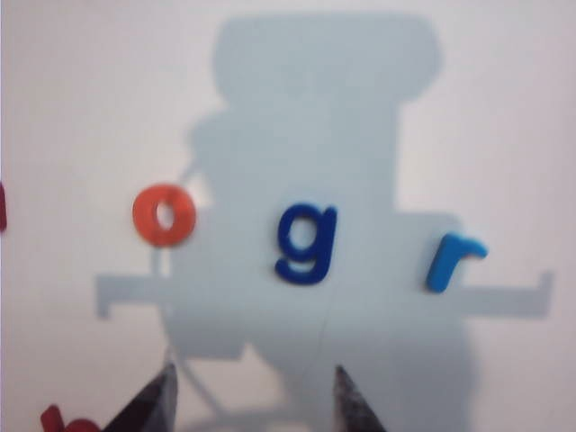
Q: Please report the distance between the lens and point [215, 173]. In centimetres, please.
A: 16.3
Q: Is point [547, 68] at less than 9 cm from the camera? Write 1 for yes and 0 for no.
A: 0
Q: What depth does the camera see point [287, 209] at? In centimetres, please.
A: 16.3
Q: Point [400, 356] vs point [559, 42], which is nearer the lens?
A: point [559, 42]
